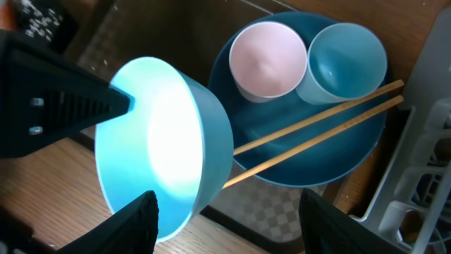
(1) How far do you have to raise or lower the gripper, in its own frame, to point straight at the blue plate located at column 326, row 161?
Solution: 8.3 cm down
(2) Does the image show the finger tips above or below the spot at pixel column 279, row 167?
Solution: below
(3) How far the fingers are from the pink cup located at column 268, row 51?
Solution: 21.1 cm
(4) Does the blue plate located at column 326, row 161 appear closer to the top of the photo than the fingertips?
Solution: yes
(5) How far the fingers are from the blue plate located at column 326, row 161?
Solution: 22.1 cm
